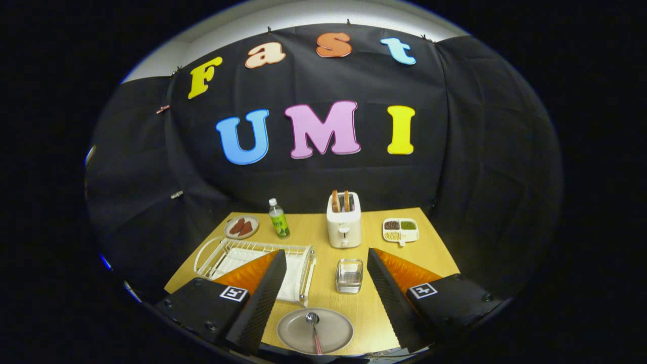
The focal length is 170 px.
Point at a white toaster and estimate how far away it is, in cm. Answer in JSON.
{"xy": [344, 223], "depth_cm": 51.4}
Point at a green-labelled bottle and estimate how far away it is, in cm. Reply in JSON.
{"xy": [277, 216], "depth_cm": 59.5}
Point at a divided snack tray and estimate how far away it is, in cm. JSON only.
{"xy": [401, 231], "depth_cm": 58.8}
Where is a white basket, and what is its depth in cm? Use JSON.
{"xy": [236, 252], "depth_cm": 54.9}
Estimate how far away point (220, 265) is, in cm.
47.0
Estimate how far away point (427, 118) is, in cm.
68.7
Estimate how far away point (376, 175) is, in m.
0.818
